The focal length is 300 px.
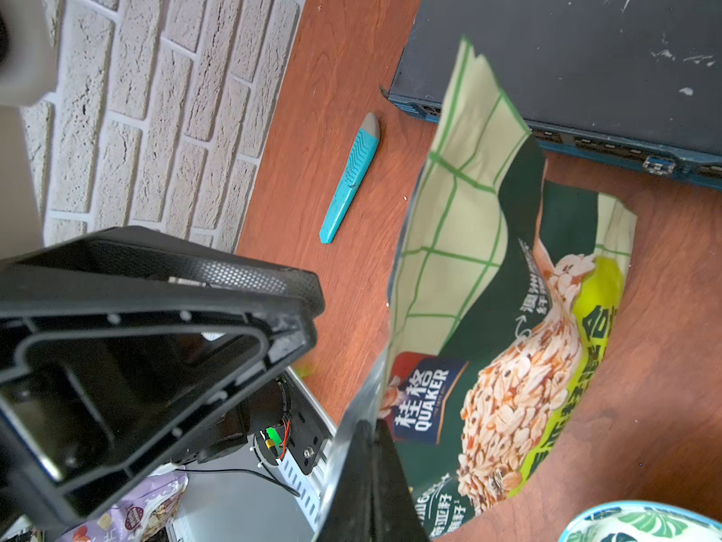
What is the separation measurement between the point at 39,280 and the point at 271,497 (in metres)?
0.48

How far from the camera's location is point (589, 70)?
187 mm

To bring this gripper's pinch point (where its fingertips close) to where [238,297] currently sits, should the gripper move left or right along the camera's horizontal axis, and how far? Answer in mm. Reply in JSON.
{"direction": "left", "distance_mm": 41}

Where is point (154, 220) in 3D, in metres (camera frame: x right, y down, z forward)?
(-0.351, -0.081, 0.534)

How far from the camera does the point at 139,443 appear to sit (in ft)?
0.31

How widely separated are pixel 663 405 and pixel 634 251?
9.5 cm

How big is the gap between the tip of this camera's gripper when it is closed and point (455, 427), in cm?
4.9

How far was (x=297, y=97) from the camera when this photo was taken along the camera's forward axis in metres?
0.48

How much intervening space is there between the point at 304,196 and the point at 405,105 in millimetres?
207

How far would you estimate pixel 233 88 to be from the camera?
1.722 ft

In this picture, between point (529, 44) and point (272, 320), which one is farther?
point (529, 44)

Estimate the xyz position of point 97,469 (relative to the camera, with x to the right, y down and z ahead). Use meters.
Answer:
(-0.075, 0.053, 0.091)

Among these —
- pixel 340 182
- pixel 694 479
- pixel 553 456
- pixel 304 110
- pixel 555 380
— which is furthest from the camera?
pixel 304 110

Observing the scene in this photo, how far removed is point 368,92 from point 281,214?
0.22 m

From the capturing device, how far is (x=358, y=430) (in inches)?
3.49

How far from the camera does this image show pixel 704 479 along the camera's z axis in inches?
6.91

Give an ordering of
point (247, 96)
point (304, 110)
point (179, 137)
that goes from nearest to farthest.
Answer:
point (304, 110), point (179, 137), point (247, 96)

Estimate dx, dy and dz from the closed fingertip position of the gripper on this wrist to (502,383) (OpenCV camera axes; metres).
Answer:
(0.059, -0.002, 0.040)

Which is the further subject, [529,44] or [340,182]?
[340,182]

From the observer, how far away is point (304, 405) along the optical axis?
1.350ft

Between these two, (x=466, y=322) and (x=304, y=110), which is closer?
(x=466, y=322)

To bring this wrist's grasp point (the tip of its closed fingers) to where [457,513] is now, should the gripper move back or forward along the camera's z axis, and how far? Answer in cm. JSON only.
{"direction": "forward", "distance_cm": 4.7}

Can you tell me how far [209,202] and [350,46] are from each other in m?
0.36

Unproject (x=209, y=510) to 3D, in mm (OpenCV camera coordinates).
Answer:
(-273, 404, 570)

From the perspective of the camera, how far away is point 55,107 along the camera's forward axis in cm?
40.3

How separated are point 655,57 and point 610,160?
5.7 cm

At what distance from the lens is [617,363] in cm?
20.5
